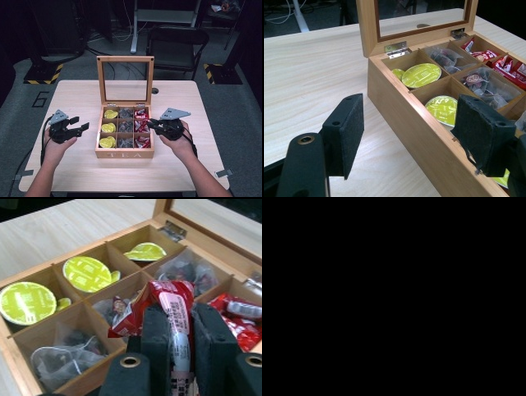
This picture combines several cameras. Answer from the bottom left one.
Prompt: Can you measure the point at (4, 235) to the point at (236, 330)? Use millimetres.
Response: About 443 millimetres apart.

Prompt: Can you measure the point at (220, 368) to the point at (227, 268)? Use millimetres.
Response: About 214 millimetres apart.

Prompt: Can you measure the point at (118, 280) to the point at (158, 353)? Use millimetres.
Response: About 215 millimetres apart.

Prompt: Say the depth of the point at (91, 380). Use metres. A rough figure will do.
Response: The camera is 0.19 metres from the point at (91, 380).

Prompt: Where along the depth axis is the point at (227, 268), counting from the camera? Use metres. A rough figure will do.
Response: Estimated at 0.26 metres.

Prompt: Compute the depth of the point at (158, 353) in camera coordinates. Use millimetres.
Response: Roughly 70 millimetres from the viewpoint.

